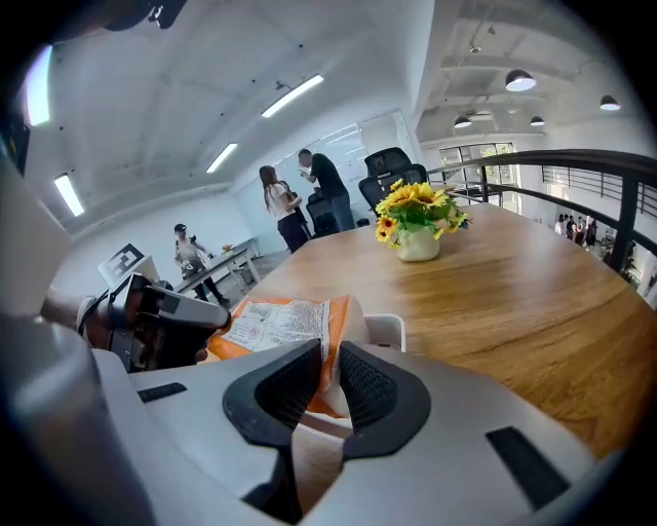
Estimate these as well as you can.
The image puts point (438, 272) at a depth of 26.4cm.
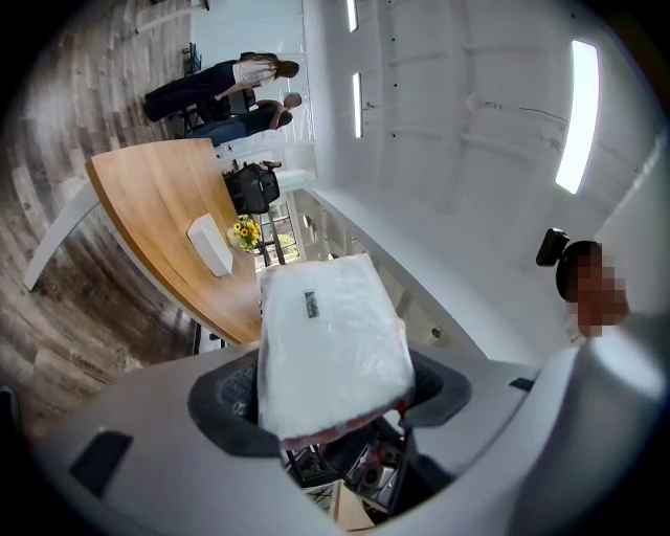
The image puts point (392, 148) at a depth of 279.5cm.
